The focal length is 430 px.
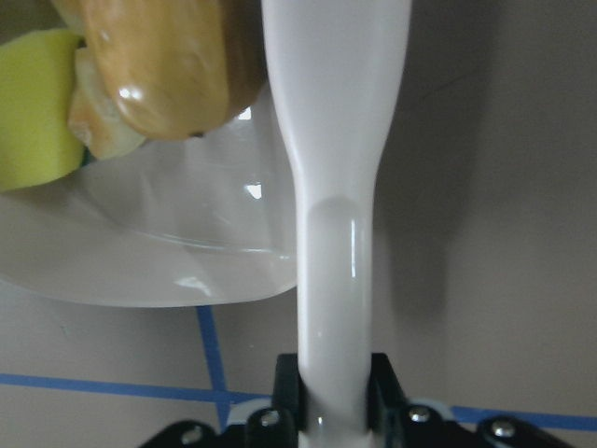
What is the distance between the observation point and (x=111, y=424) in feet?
0.986

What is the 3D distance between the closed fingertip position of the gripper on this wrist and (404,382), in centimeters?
9.3

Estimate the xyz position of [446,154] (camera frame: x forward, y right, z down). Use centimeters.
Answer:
(18.7, 6.3, -3.1)

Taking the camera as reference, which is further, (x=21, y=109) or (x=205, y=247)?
(x=205, y=247)

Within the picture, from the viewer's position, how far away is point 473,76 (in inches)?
6.81

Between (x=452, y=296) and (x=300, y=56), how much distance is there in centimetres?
14.5

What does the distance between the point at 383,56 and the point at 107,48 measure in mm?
99

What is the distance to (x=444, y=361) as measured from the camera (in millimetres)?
227

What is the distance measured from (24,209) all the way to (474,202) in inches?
8.77

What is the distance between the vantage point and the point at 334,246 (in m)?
0.128

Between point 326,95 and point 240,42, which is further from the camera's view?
point 240,42

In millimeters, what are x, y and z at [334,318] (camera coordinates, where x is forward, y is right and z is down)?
(131, 10, 28)

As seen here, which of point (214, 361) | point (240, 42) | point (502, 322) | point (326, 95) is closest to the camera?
point (326, 95)

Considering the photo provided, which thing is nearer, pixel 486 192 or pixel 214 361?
pixel 486 192

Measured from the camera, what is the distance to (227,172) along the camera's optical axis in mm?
210

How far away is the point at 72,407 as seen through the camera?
303 millimetres

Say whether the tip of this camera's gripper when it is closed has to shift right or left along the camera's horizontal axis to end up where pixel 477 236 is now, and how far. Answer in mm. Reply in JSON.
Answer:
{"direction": "right", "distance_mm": 69}

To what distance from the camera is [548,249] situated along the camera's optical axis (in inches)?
7.63

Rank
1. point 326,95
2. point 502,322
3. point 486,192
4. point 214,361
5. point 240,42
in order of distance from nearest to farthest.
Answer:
point 326,95, point 240,42, point 486,192, point 502,322, point 214,361

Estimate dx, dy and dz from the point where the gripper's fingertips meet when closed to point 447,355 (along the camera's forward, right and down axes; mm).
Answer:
(65, 65, 10)

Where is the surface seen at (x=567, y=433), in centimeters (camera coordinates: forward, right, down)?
(22.9, 14.3, 11.1)

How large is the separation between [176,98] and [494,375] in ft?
0.666

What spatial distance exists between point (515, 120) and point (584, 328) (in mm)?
107

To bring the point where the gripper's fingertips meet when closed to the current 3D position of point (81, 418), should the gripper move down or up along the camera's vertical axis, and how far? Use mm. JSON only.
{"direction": "down", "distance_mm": 79}

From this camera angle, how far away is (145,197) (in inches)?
8.86

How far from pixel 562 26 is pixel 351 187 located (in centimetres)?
11.0

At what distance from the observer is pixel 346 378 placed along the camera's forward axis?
0.133 metres
